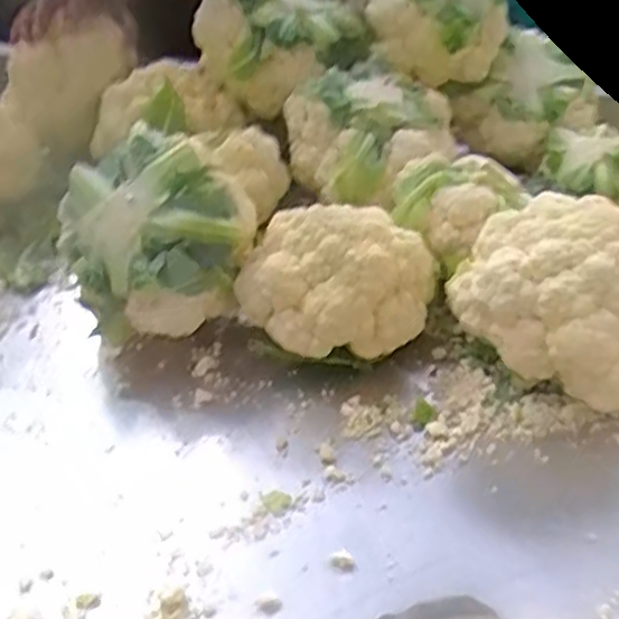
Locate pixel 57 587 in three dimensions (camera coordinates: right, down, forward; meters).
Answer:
(-0.169, 0.186, 0.509)

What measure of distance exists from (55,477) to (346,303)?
0.874 ft

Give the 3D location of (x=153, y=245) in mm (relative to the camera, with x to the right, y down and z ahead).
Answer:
(-132, -54, 647)

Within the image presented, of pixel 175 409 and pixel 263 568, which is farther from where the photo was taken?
pixel 175 409

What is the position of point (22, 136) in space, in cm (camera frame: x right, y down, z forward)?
(-34.3, -20.7, 90.9)

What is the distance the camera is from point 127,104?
35.26 inches

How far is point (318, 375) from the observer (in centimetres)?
67.3

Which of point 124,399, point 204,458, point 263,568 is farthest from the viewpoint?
point 124,399

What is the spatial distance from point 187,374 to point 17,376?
0.159m

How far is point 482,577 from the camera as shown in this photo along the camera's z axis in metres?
0.507

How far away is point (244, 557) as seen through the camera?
526 millimetres

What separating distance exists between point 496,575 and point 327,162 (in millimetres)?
477

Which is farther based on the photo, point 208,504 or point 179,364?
point 179,364

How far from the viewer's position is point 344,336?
0.635 meters

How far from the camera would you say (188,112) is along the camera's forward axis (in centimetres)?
90.8

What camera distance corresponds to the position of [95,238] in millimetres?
652

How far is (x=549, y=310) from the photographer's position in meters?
0.578

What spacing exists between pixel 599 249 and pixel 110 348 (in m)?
0.429

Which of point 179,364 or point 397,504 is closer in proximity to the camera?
point 397,504

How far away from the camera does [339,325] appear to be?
0.626 m

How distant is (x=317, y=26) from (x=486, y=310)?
431 mm

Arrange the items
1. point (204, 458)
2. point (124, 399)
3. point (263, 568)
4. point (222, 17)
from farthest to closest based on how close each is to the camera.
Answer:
point (222, 17) > point (124, 399) > point (204, 458) > point (263, 568)

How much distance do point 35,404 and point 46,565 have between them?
18.0cm
